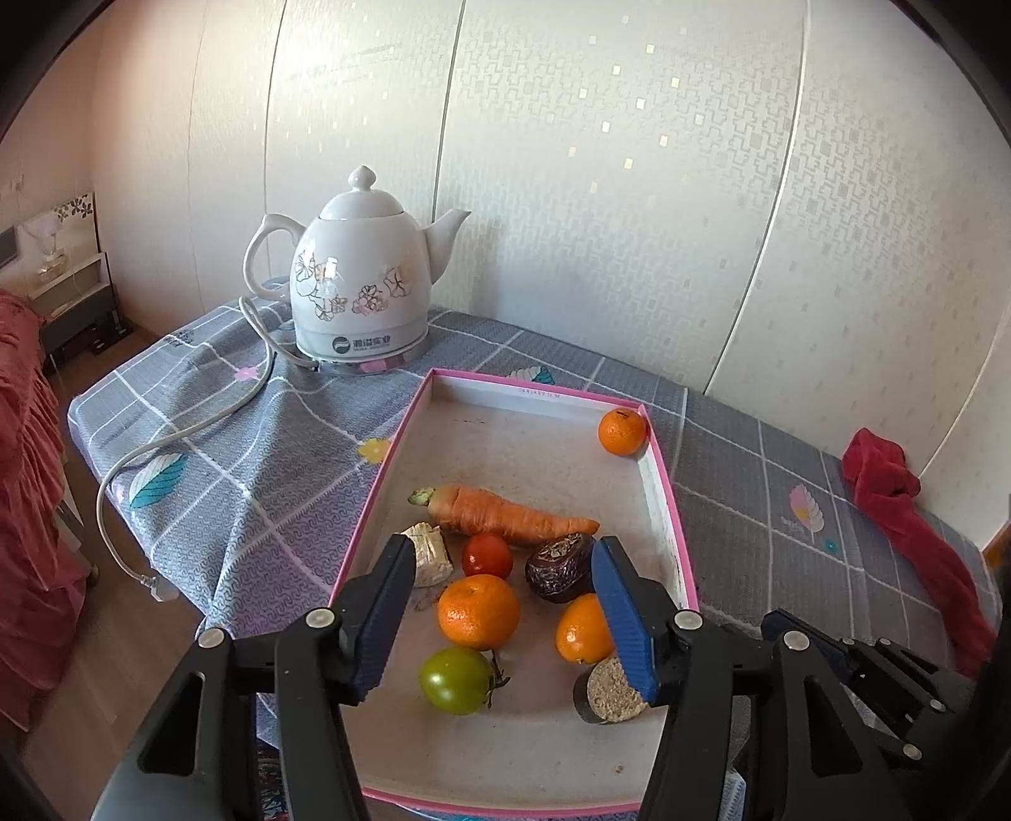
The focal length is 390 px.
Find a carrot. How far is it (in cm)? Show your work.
Pixel: (472, 511)
Edge pixels: (409, 499), (591, 534)
Size in the image = √((591 − 409)² + (534 − 499)²) = 185 px
Real size ≈ 10.9 cm
Depth = focal length × real size / size in the image = 390 × 10.9 / 185 = 23.0 cm
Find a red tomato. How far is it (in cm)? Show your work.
Pixel: (486, 551)
Edge pixels: (462, 553), (512, 557)
Size in the image = √((512 − 462)² + (557 − 553)²) = 50 px
Real size ≈ 2.7 cm
Depth = focal length × real size / size in the image = 390 × 2.7 / 50 = 21.1 cm
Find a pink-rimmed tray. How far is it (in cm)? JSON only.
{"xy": [521, 440], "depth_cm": 30.8}
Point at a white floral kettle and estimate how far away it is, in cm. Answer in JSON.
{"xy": [366, 269], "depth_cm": 30.0}
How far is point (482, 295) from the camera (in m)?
0.479
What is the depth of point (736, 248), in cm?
31.7
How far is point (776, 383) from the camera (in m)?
0.374
